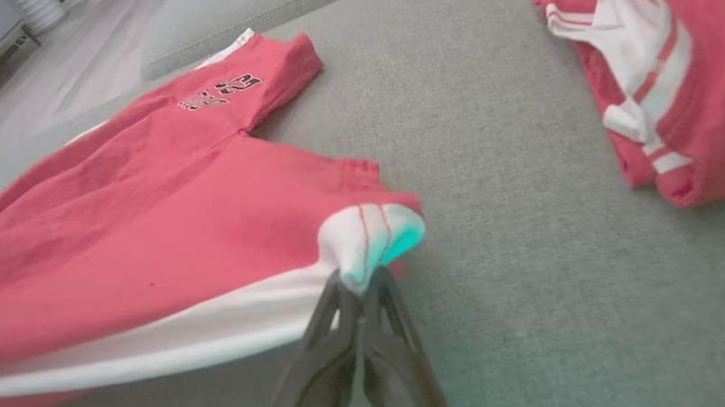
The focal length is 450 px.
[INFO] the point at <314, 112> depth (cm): 29.5
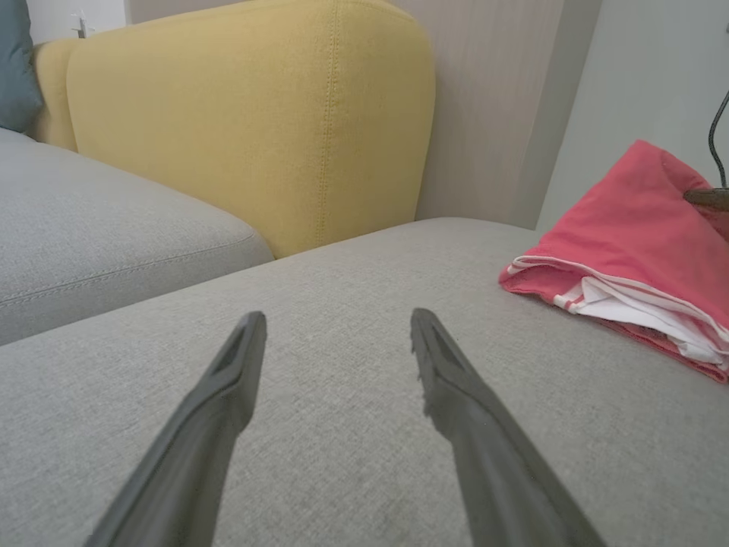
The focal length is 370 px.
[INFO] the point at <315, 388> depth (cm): 18.4
